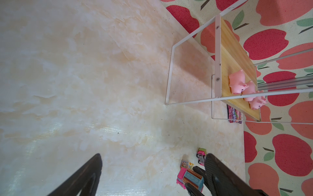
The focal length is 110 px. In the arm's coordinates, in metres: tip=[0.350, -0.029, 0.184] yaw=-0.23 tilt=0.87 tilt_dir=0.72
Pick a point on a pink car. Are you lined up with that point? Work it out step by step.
Pink car: at (201, 155)
Spot straight below the gripper: (106, 136)
Offset right in the image: about 0.323 m
Offset up in the image: about -0.086 m
Image right, in the arm's axes = (cos(yaw), sin(yaw)) = (cos(-0.23), sin(-0.23)) = (0.974, -0.228)
Image up, in the arm's axes = (-sin(yaw), cos(yaw)) = (0.228, 0.974)
Move = offset right * image right + offset up * image up = 0.323 * (0.974, -0.228) + (-0.086) * (0.228, 0.974) = (0.295, -0.157) m
Goal = tip + move = (0.350, -0.029) + (0.295, -0.157) = (0.645, -0.186) m
Distance to move = sqrt(0.295^2 + (-0.157)^2) = 0.334 m
Lined up (within 0.02 m)? 0.334 >= 0.02, so no
